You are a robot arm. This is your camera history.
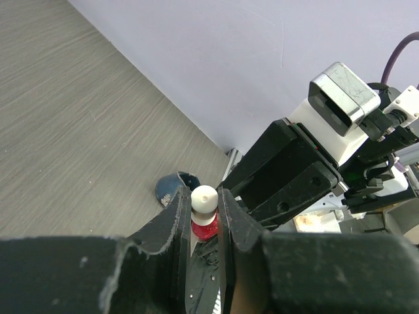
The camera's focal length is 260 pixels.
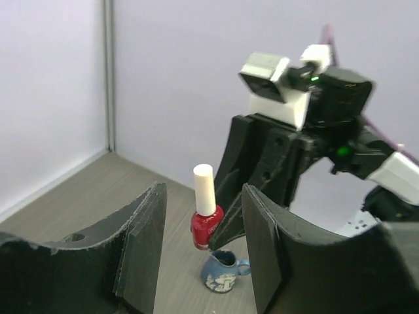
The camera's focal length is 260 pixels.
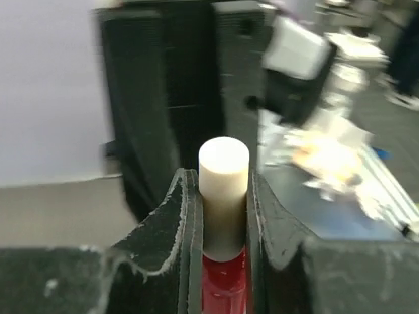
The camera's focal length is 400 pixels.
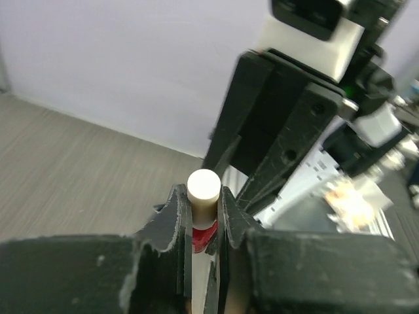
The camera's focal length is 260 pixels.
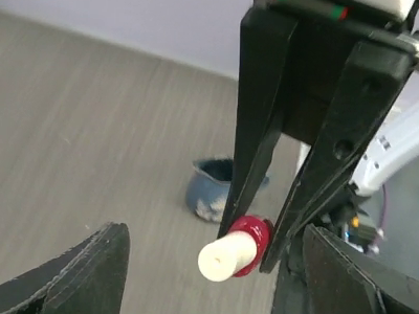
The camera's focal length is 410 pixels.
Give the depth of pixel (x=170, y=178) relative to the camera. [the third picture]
158 millimetres

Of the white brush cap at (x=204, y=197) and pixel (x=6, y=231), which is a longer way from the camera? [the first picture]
pixel (x=6, y=231)

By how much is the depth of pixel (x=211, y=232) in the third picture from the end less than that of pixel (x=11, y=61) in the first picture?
405 millimetres

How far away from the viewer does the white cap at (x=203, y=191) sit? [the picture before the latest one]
111 millimetres

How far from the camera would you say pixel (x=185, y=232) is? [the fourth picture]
87 millimetres

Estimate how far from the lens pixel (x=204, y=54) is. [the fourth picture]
624 millimetres

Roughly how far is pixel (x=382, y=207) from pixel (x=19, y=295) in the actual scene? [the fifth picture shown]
691 millimetres

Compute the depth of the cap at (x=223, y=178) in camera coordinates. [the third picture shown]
106 millimetres

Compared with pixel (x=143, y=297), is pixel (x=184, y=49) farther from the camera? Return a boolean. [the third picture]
true

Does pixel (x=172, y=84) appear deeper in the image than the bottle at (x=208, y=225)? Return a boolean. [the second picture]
true

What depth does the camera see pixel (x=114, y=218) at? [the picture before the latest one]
595 millimetres

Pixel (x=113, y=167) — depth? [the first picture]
581 millimetres

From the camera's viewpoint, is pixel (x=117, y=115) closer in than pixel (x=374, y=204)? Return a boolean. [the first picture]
false

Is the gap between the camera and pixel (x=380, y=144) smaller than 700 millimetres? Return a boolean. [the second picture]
true

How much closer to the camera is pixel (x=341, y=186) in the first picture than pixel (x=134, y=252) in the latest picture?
394 millimetres

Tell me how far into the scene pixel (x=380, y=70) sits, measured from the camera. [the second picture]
583 millimetres

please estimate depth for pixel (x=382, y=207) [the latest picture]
684 millimetres

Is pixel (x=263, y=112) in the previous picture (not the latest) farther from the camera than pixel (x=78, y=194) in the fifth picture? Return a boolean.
false

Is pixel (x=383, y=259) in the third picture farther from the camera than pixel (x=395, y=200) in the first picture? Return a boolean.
false

